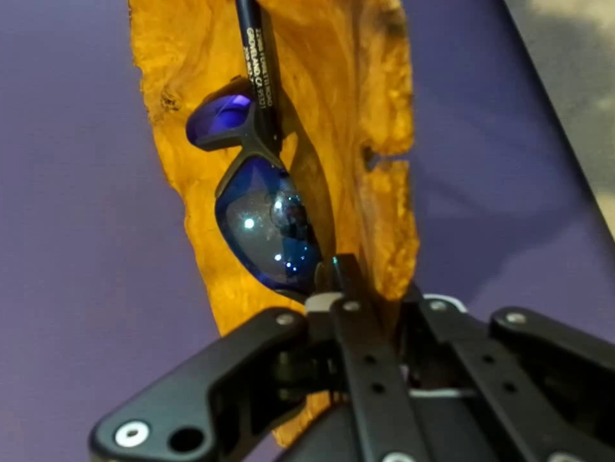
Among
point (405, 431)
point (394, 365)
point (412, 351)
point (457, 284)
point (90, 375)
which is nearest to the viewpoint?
point (405, 431)

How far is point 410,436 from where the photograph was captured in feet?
0.25

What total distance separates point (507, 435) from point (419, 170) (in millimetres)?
434

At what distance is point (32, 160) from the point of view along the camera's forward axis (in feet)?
1.30

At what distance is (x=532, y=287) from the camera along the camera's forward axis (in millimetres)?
482

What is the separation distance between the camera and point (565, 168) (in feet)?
1.74

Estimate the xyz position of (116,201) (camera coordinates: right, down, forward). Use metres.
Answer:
(-0.164, -0.025, 0.397)

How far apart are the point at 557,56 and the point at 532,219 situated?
0.615 feet

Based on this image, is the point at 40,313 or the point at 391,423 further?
the point at 40,313

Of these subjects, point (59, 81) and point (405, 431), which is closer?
point (405, 431)

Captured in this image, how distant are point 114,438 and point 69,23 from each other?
469mm

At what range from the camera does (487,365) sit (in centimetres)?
9.7

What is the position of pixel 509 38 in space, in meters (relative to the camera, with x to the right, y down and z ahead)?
(0.237, -0.227, 0.570)

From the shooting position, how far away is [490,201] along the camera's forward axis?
49.8cm

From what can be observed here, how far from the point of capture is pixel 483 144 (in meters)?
0.52

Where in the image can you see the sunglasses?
(267, 212)

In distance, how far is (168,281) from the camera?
38.8cm

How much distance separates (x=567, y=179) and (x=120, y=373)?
48.9 cm
